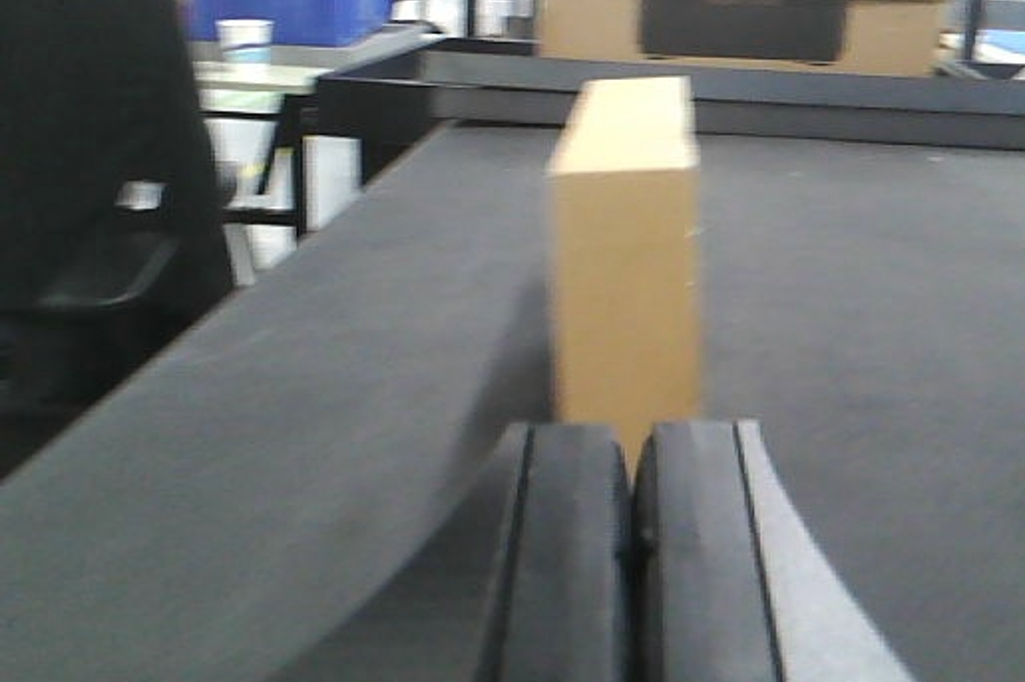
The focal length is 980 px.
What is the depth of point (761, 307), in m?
0.652
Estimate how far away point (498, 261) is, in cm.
71.5
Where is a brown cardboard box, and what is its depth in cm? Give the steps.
Position in the image: (625, 160)
Edges: (551, 274), (694, 272)
Span in pixels = sqrt((694 - 551)^2 + (274 - 272)^2) = 143 px
True span ≈ 5.4 cm
Distance = focal length * true span / span in pixels = 980 * 5.4 / 143 = 37.0 cm
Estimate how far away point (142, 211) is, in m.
1.157
